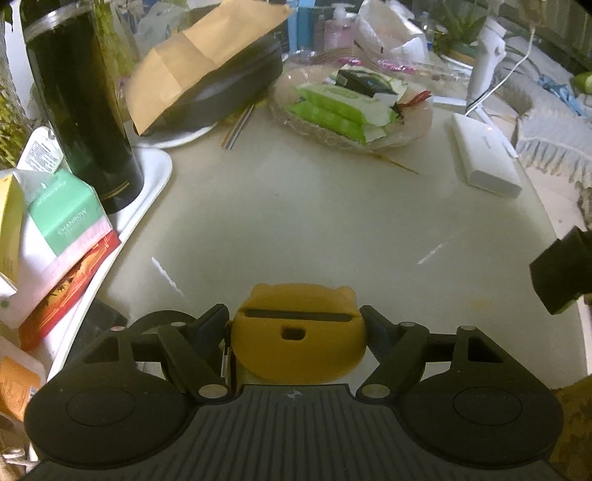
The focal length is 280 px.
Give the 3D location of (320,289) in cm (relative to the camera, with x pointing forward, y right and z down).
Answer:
(14.1, 1.4, 2.2)

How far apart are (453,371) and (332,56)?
487 mm

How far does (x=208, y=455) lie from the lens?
0.128 ft

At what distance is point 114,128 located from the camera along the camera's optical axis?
190 millimetres

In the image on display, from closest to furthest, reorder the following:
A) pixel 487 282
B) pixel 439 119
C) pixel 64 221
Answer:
pixel 64 221 → pixel 487 282 → pixel 439 119

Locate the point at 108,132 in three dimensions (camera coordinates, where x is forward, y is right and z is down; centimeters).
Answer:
(18.5, -16.1, -10.0)

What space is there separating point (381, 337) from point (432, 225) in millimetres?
157

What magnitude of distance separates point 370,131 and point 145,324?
0.890 ft

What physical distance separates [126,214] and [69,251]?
0.231ft

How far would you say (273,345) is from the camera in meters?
0.12

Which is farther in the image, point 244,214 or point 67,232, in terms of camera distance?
point 244,214

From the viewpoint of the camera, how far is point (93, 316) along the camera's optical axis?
15.4cm

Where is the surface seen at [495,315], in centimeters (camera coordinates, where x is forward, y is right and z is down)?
(17.2, 16.2, 5.5)

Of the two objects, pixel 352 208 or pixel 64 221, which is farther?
pixel 352 208

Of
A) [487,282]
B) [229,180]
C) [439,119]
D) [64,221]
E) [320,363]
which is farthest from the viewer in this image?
[439,119]

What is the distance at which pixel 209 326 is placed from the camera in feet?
0.38

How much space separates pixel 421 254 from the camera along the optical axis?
20.7 cm

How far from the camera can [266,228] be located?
22.2cm

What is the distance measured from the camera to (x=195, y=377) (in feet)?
0.21

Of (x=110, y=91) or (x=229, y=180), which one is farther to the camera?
(x=229, y=180)

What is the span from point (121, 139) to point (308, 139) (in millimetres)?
203

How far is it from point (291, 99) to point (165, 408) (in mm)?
323

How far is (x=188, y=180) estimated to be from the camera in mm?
260
